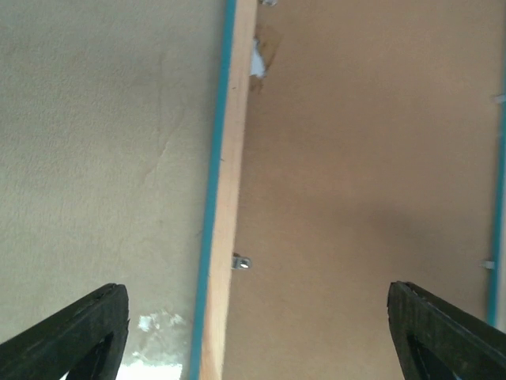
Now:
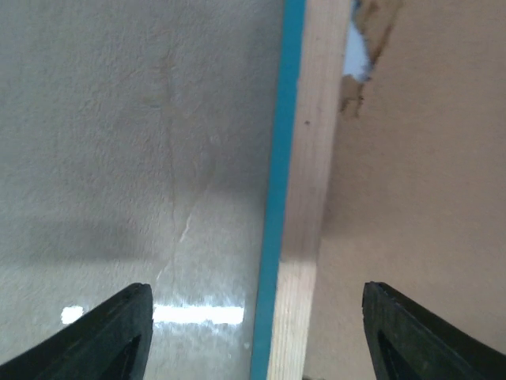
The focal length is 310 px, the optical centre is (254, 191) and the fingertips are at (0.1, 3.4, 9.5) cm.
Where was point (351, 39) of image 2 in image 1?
[254, 58]
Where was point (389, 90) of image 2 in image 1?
[276, 84]
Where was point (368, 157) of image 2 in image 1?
[267, 116]
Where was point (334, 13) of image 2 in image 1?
[245, 42]
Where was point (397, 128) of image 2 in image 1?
[281, 103]
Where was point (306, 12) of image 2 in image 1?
[233, 38]
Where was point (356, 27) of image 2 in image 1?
[257, 53]
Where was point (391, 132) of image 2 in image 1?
[279, 105]
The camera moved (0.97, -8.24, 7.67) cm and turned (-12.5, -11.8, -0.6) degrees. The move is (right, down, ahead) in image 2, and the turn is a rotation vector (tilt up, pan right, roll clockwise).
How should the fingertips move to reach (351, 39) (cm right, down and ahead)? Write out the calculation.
Match in image 1: (254, 58)
Lens distortion: small
With the camera's turn undone = (254, 58) rotated by (12.5, 11.8, 0.6) degrees = (325, -36)
Disparity in y = -36 − 39 = -75 px
Pixels from centre = -36 − 191 = -227 px
Depth = (focal length × move down − pixels from centre × move ahead) / disparity = (310 × (-8.24) − (-227) × 7.67) / (-75) = (-2554.4 − (-1741.09)) / (-75) = -813.31 / (-75) = 10.8 cm
Right of the camera = (x − centre x) × depth / focal length = (351 − 254) × 10.8 / 310 = 3.4 cm
Down from the camera = (y − centre y) × depth / focal length = (39 − 191) × 10.8 / 310 = -5.3 cm
From the fingertips = (right, down, depth) − fingertips = (3.4, -5.3, 10.8) − (0.1, 3.4, 9.5) = (3.3, -8.7, 1.3) cm
Between the fingers? no
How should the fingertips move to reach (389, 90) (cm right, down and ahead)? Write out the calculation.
Match in image 1: (276, 84)
Lens distortion: small
With the camera's turn undone = (276, 84) rotated by (12.5, 11.8, 0.6) degrees = (350, -5)
Disparity in y = -5 − 90 = -95 px
Pixels from centre = -5 − 191 = -196 px
Depth = (focal length × move down − pixels from centre × move ahead) / disparity = (310 × (-8.24) − (-196) × 7.67) / (-95) = (-2554.4 − (-1503.32)) / (-95) = -1051.08 / (-95) = 11.1 cm
Right of the camera = (x − centre x) × depth / focal length = (389 − 254) × 11.1 / 310 = 4.8 cm
Down from the camera = (y − centre y) × depth / focal length = (90 − 191) × 11.1 / 310 = -3.6 cm
From the fingertips = (right, down, depth) − fingertips = (4.8, -3.6, 11.1) − (0.1, 3.4, 9.5) = (4.7, -7.0, 1.6) cm
Between the fingers? no
